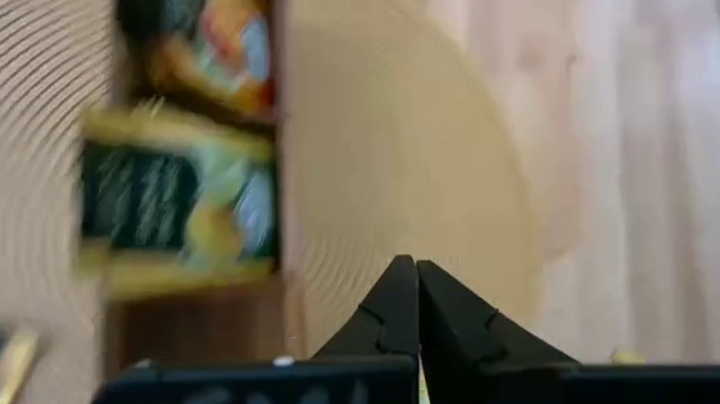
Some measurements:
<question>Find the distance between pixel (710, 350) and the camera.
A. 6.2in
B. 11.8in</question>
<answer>B</answer>
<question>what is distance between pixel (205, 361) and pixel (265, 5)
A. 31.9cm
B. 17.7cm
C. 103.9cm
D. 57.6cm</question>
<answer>B</answer>
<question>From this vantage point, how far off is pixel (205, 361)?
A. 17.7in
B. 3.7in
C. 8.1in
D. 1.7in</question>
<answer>C</answer>
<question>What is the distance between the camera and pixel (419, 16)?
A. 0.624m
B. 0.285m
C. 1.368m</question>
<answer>B</answer>
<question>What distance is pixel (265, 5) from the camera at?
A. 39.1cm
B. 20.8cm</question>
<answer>B</answer>
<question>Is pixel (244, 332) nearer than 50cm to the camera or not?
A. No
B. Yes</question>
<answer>B</answer>
